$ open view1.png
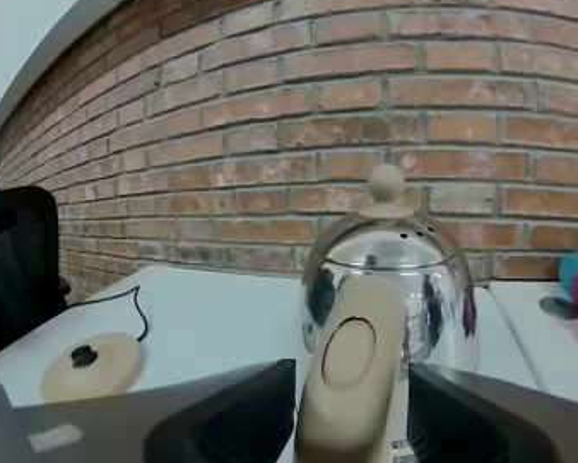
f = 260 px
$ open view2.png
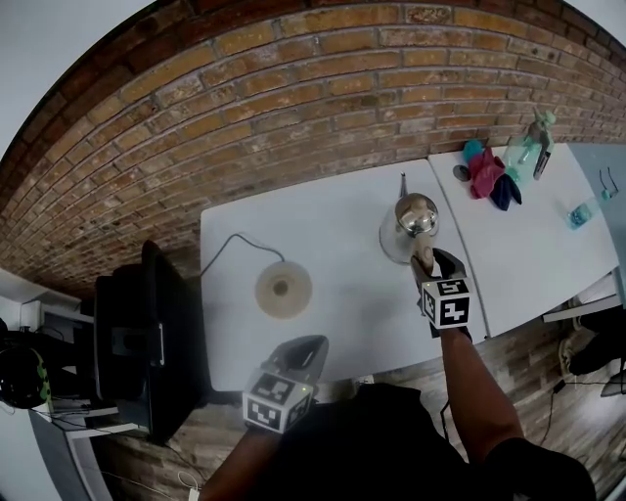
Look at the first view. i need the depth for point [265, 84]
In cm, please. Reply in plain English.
Maybe 45.2 cm.

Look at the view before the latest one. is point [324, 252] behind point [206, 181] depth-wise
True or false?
False

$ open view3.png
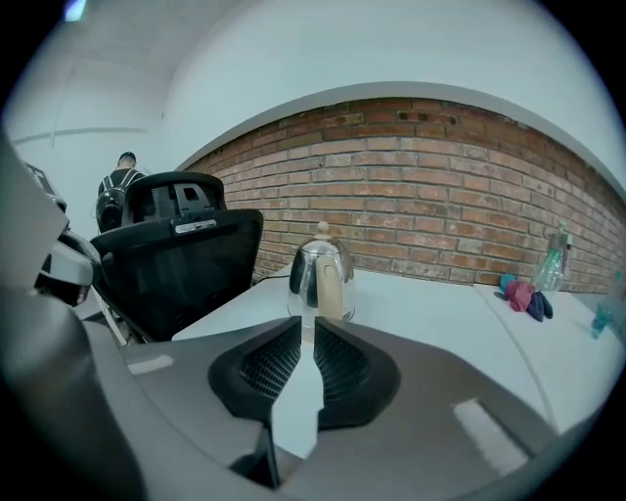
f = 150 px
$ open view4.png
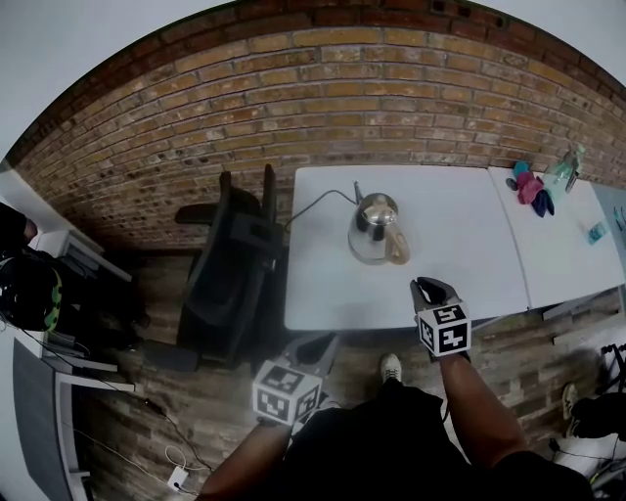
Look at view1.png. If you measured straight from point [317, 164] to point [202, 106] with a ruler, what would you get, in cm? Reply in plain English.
Approximately 28.0 cm.

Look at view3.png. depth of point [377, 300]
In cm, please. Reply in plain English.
It's 41.6 cm away.

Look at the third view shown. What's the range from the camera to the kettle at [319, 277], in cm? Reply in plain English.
Somewhere near 20.9 cm.

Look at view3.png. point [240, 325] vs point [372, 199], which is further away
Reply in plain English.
I'd go with point [372, 199].

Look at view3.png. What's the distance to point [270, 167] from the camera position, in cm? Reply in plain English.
It's roughly 71.6 cm from the lens.

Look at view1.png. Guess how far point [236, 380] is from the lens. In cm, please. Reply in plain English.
Its depth is about 7.6 cm.

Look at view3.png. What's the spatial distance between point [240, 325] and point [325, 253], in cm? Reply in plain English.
About 27.9 cm, straight-line.

